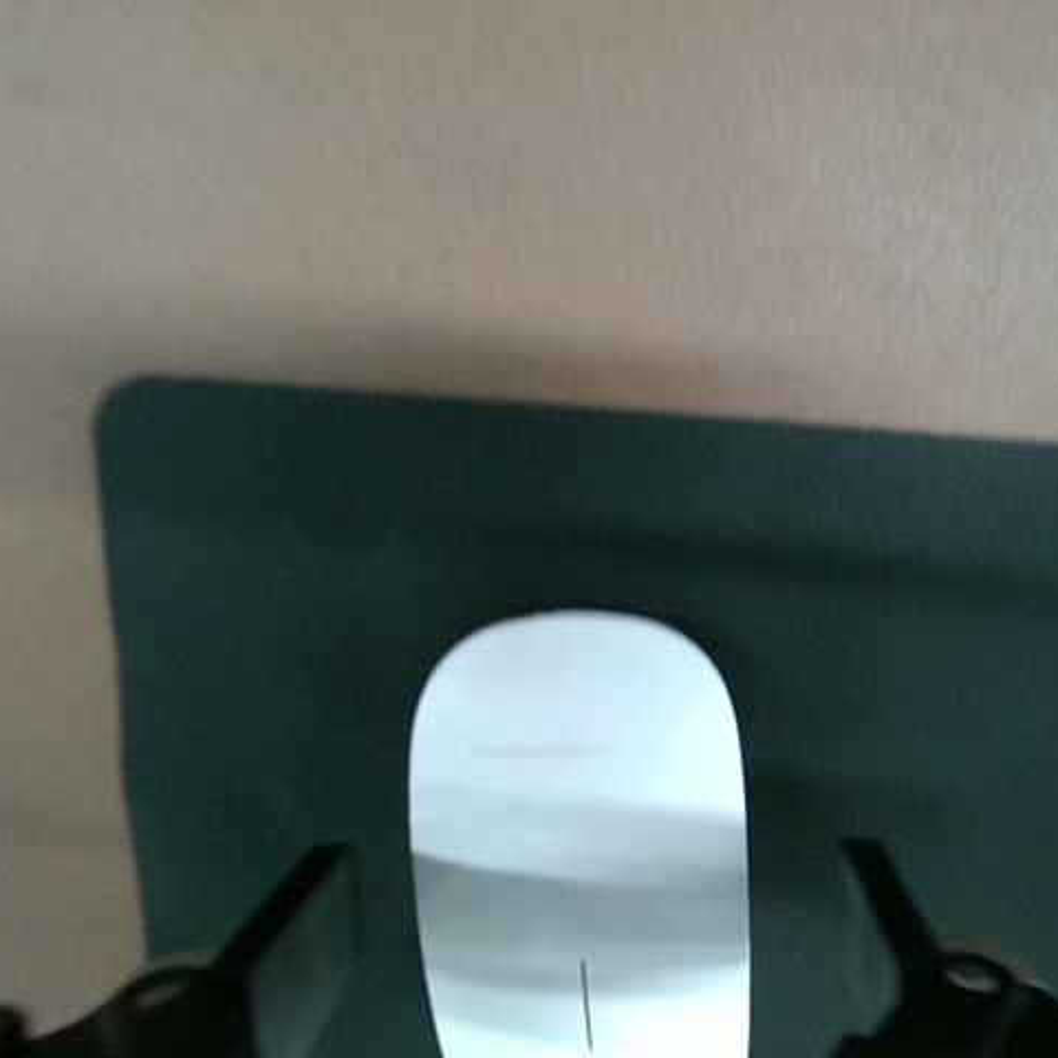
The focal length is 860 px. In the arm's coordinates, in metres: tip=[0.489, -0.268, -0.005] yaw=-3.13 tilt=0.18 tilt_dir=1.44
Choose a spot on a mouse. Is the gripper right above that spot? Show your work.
Mouse: at (578, 821)
Where the gripper would land: (601, 861)
Offset right in the picture: about -0.003 m
Offset up in the picture: about 0.018 m
Picture right, in the arm's axes = (cos(yaw), sin(yaw)) = (cos(-3.13), sin(-3.13)) = (-1.000, -0.012)
Picture up, in the arm's axes = (-sin(yaw), cos(yaw)) = (0.012, -1.000)
Move = offset right * picture right + offset up * picture up = -0.003 * (-1.000, -0.012) + 0.018 * (0.012, -1.000) = (0.003, -0.018) m
New position = tip + move = (0.489, -0.268) + (0.003, -0.018) = (0.492, -0.286) m
Length of the move = sqrt(0.003^2 + (-0.018)^2) = 0.018 m
Lined up (within 0.02 m)? 0.018 < 0.02, so yes
